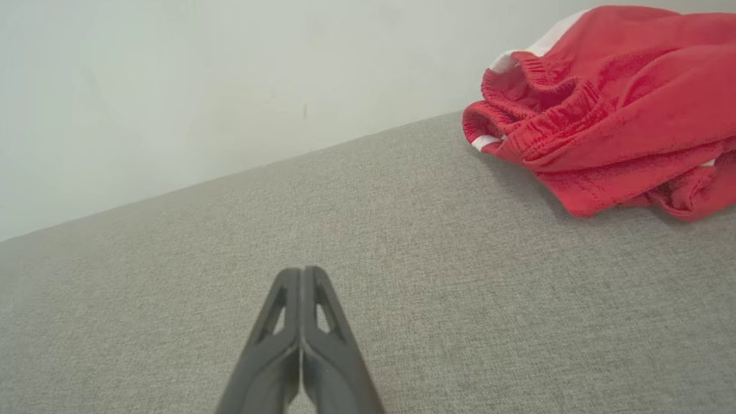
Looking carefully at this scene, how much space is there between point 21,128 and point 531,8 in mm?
729

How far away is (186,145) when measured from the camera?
61.3 cm

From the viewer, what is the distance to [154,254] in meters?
0.31

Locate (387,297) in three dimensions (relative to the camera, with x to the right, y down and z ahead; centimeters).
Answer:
(1.0, 4.8, 22.1)

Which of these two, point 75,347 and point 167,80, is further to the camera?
point 167,80

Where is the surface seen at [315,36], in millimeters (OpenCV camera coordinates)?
(-69, -215, 557)

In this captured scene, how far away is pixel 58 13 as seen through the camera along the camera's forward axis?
1.735 ft

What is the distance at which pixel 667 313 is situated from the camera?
7.13 inches

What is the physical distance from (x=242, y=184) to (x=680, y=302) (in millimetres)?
340

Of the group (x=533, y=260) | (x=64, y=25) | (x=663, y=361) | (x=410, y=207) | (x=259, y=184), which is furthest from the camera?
(x=64, y=25)

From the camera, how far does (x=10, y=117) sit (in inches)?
22.96

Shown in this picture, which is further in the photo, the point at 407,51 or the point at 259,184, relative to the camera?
the point at 407,51

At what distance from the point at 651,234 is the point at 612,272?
0.111 ft

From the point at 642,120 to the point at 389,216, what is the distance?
0.14m

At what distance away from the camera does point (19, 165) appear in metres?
0.62

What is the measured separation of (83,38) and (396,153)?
1.556ft

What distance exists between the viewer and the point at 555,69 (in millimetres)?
289

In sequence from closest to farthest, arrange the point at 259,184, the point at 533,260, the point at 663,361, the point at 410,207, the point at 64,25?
the point at 663,361, the point at 533,260, the point at 410,207, the point at 259,184, the point at 64,25

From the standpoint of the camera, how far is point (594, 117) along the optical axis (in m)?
0.23

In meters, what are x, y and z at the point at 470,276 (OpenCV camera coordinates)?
(0.053, 0.037, 0.221)

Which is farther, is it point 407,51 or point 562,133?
point 407,51

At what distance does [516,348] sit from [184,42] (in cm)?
55.4

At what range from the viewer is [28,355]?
0.777 ft
